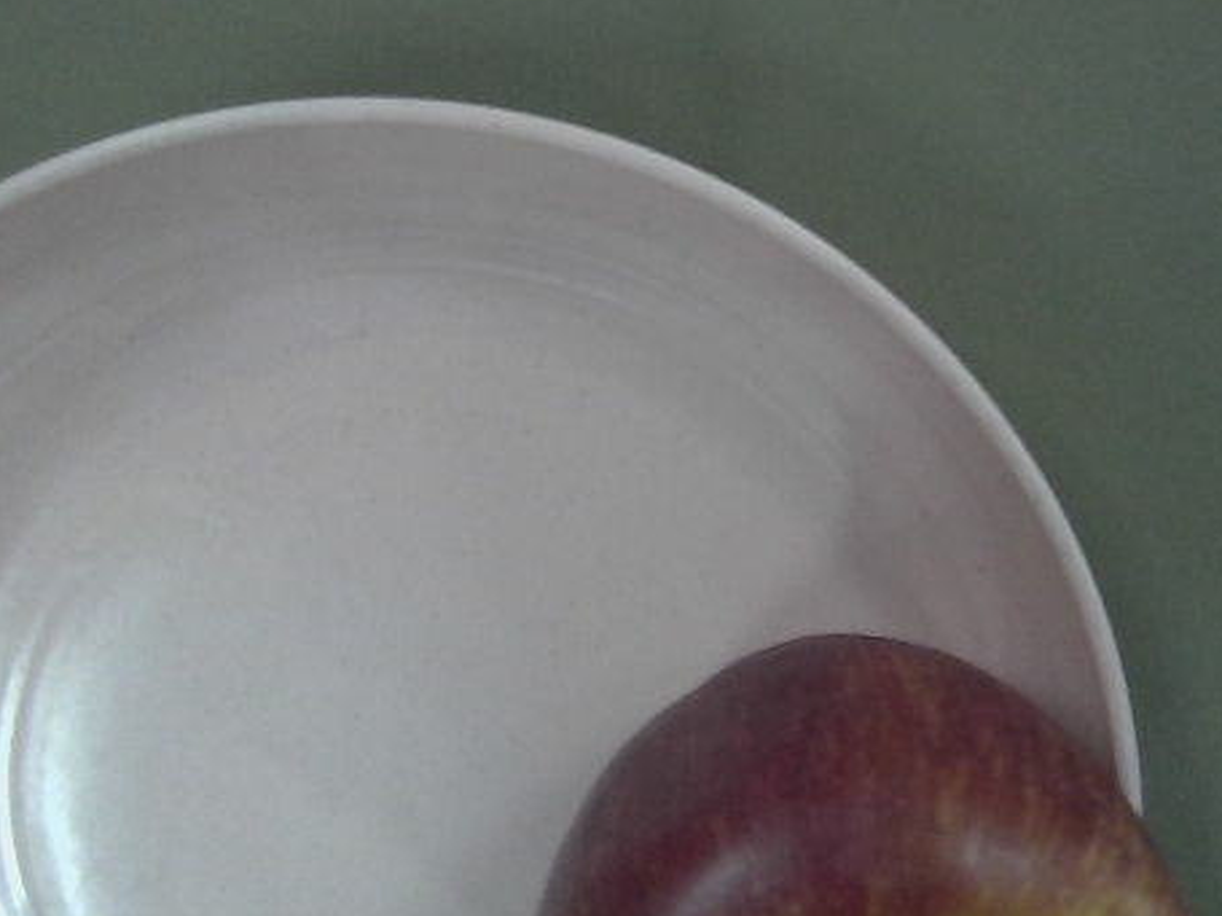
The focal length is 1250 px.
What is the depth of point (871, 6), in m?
0.186
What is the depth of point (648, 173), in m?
0.161
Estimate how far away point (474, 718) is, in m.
0.187
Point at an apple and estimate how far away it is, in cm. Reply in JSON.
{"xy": [871, 817], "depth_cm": 13.7}
